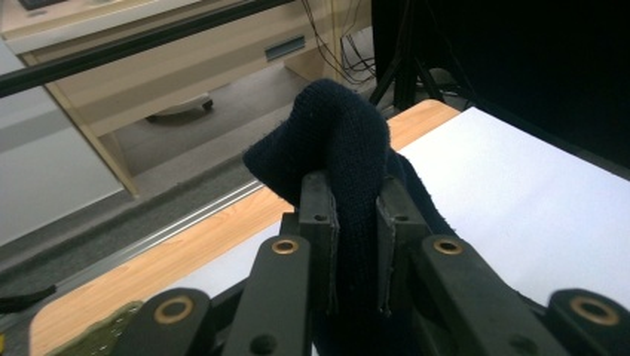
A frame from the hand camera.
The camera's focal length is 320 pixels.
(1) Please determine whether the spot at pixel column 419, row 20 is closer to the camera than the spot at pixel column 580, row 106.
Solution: No
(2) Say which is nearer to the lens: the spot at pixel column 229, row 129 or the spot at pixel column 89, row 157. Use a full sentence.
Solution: Between the spot at pixel column 89, row 157 and the spot at pixel column 229, row 129, the nearer to the camera turns out to be the spot at pixel column 89, row 157.
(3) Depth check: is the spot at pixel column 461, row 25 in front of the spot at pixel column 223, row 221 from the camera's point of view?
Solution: No
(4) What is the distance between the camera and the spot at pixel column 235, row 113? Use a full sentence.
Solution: As far as I can tell, the spot at pixel column 235, row 113 is 6.1 ft from the camera.
